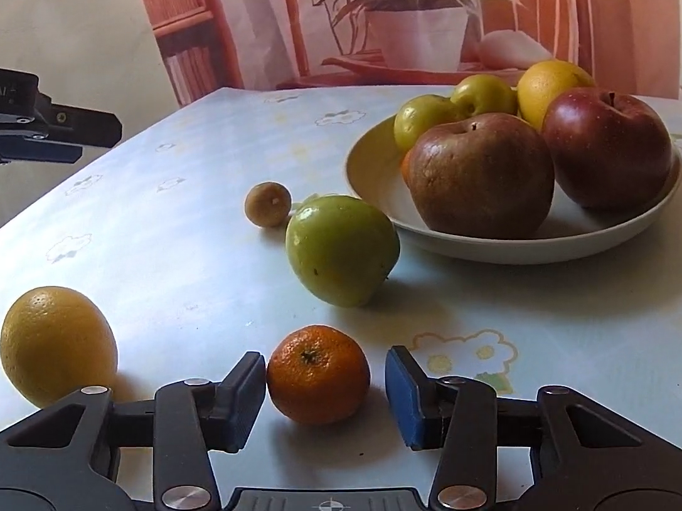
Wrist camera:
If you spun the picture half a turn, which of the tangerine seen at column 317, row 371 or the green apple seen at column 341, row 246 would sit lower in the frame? The green apple
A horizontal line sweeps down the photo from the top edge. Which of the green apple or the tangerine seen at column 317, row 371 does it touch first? The green apple
